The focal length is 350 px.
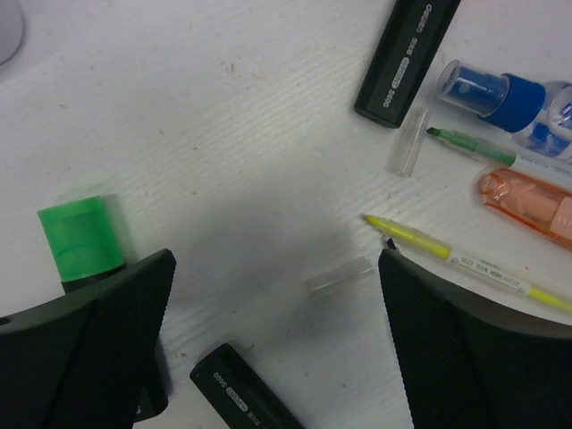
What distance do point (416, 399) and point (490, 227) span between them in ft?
0.360

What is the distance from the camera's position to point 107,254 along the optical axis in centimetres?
14.8

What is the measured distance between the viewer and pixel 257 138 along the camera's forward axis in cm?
16.2

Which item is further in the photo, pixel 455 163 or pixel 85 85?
pixel 455 163

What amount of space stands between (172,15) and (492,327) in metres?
0.168

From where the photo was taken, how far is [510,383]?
0.062 meters

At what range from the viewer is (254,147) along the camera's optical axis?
6.40 inches

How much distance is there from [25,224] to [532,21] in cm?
26.0

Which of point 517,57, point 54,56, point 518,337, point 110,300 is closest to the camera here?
point 518,337

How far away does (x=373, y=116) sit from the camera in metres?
0.159

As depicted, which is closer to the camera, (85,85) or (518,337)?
(518,337)

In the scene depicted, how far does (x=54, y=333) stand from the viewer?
6.9 cm

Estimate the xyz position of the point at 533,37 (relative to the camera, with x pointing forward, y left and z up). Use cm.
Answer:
(17.2, -12.0, 9.0)

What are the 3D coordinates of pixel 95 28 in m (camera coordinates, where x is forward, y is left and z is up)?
(0.151, 0.086, 0.083)

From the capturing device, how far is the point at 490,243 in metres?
0.180

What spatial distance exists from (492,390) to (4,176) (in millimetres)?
194

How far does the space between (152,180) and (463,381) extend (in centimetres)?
14.2

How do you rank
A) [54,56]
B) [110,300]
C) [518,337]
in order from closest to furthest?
[518,337]
[110,300]
[54,56]

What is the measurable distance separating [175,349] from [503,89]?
19.1cm

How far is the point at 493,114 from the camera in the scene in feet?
0.508

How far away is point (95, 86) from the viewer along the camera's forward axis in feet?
0.502

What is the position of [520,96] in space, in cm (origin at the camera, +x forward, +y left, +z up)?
(14.9, -9.9, 5.2)
